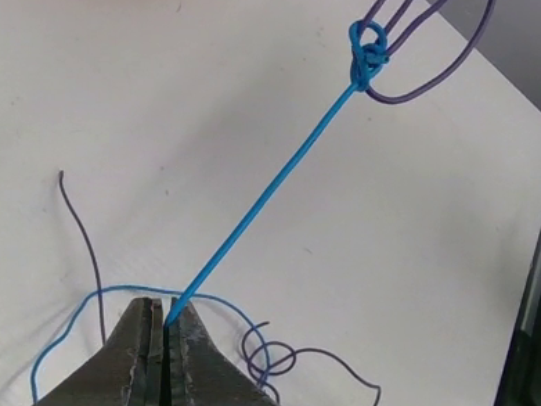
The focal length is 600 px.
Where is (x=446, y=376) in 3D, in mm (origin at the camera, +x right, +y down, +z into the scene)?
(114, 115, 414)

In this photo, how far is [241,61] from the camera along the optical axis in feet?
1.432

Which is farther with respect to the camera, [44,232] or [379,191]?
[379,191]

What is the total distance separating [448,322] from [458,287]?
0.107ft

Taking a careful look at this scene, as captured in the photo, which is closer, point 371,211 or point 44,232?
point 44,232

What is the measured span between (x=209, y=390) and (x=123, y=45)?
0.333 m

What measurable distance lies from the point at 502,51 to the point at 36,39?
0.538 meters

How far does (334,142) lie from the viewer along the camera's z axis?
17.88 inches

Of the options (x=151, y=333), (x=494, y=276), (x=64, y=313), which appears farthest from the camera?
(x=494, y=276)

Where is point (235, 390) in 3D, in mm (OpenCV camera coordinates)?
(-5, 28, 87)

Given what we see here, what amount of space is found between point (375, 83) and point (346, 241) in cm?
16.1

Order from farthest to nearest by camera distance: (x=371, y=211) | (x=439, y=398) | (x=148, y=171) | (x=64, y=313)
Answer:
(x=371, y=211), (x=439, y=398), (x=148, y=171), (x=64, y=313)

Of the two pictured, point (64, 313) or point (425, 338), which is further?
point (425, 338)

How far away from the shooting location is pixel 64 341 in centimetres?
27.7

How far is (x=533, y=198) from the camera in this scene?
571 millimetres

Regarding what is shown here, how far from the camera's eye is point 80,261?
30.0cm

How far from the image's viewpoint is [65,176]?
31.6 centimetres

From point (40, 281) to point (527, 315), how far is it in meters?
0.379

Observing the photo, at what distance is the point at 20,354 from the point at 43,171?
0.328ft

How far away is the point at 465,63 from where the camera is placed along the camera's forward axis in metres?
0.612

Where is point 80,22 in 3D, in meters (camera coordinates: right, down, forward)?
(-0.119, -0.113, 0.369)

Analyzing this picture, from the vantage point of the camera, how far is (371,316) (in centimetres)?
39.9

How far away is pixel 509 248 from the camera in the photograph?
1.697 ft
